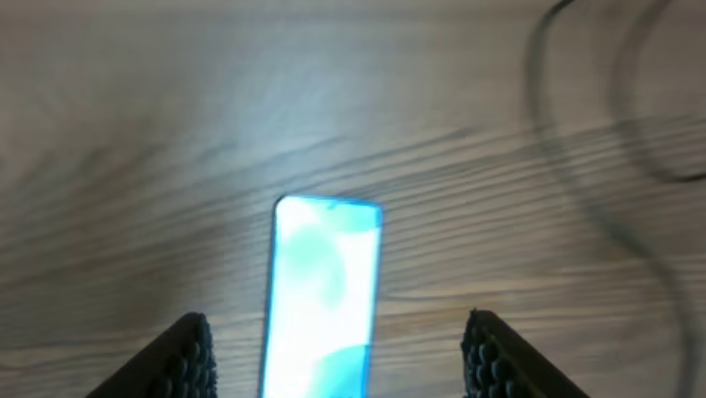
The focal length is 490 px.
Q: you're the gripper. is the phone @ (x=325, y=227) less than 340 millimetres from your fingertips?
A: yes
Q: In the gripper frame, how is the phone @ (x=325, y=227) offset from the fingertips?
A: right 3 millimetres / down 118 millimetres / forward 219 millimetres
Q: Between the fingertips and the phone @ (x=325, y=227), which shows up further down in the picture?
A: the fingertips
